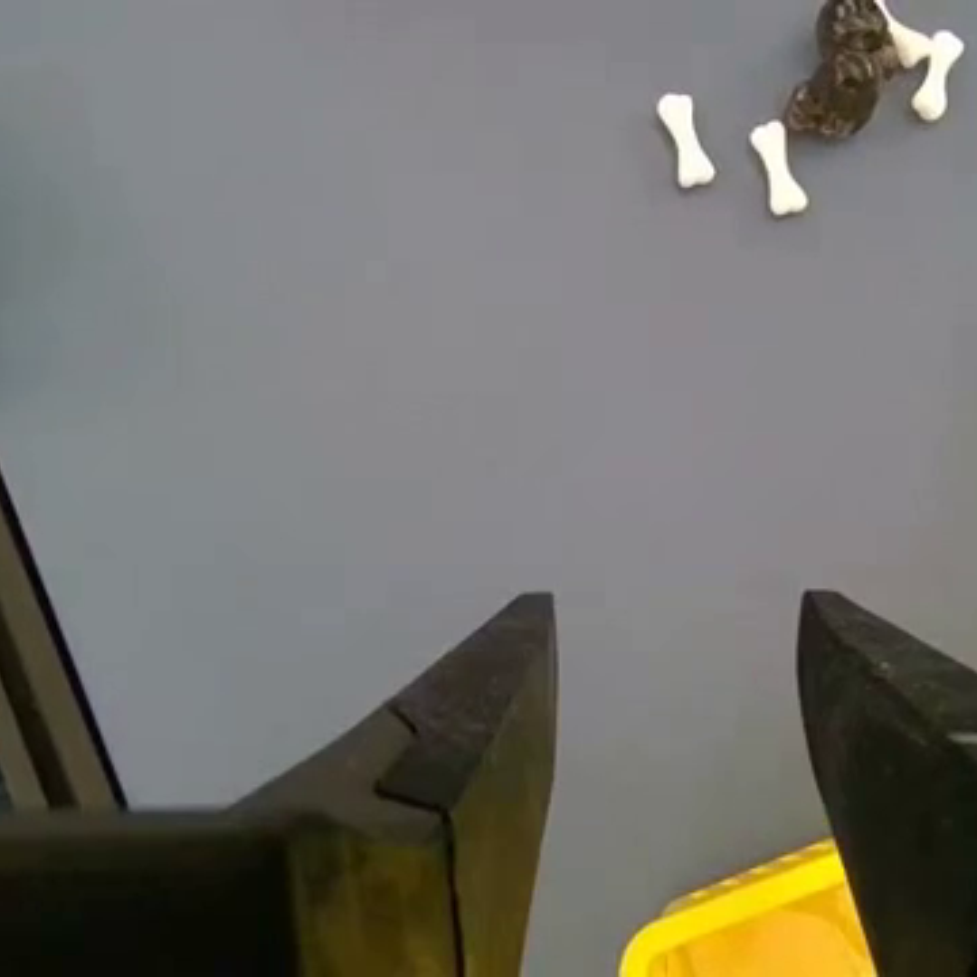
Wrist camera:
Mirror this picture across its horizontal midline: is the small white bone near column 674, row 107 now left or right of centre?
1. left 2. right
2

Sweeping your eyes across from the right edge, would the small white bone near column 674, row 107 be seen before or after the midpoint?
1. after 2. before
2

Pushing the yellow bin near column 782, row 932 from its left side in the image, would it travel toward the edge or the middle of the photo?
1. the middle 2. the edge
2

